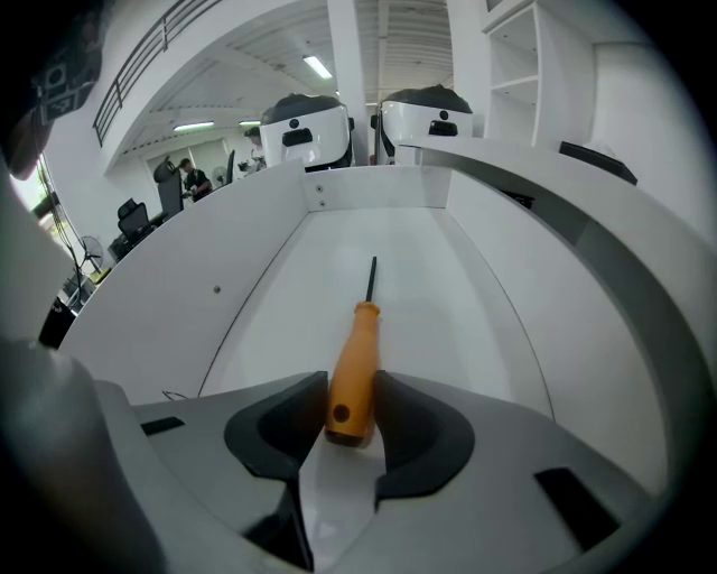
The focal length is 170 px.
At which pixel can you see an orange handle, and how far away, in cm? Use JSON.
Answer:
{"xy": [354, 375], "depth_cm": 10.1}

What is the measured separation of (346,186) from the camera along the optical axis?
0.312m

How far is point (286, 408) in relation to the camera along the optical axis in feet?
0.203

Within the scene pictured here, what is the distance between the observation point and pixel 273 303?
17.8cm

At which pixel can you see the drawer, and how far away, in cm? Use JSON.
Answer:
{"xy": [448, 302], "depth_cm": 15.3}

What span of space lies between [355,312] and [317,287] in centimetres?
6.5

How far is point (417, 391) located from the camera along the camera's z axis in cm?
6.8

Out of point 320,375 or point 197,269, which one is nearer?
point 320,375

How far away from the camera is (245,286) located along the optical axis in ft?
0.610

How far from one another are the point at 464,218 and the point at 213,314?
14.43 inches

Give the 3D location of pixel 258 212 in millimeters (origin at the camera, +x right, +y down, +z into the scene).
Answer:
(-128, -102, 198)

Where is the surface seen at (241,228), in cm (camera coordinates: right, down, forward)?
(-13.2, -7.1, 17.2)

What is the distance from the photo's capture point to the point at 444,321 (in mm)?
139

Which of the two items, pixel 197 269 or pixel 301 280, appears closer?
pixel 197 269

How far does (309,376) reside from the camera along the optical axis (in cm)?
9.0

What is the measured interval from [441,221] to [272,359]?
1.063 ft

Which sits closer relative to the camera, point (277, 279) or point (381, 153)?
point (277, 279)

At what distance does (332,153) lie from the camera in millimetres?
820

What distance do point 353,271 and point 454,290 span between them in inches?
4.50
